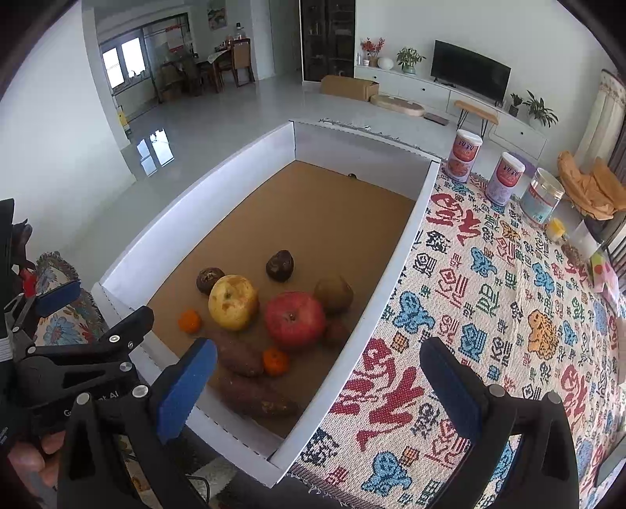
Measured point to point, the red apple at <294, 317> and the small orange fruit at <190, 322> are 145 millimetres apart.
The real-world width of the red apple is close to 62 millimetres.
